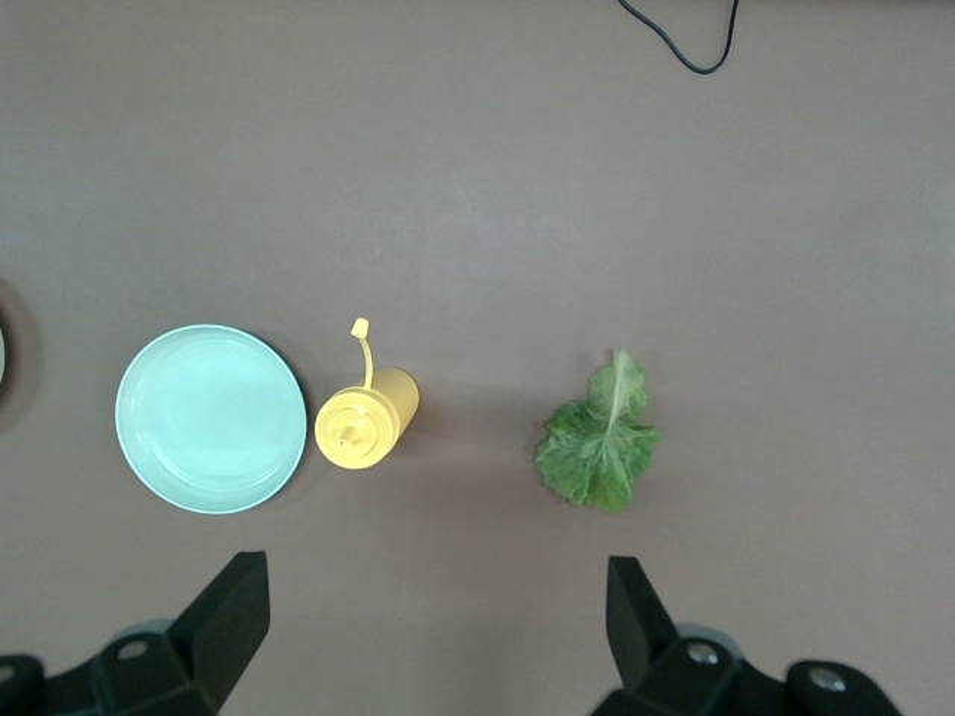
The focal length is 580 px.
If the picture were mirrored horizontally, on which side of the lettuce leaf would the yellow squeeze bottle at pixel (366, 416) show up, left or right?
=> right
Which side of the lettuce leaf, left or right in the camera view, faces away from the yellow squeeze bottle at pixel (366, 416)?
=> right
